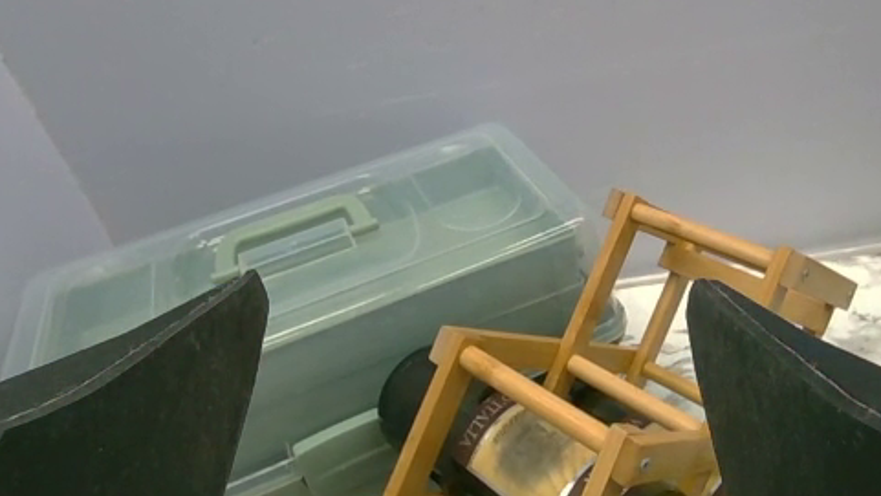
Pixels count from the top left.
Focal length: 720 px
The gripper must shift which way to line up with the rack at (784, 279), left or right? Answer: Right.
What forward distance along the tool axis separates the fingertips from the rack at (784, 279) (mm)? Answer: 137mm.
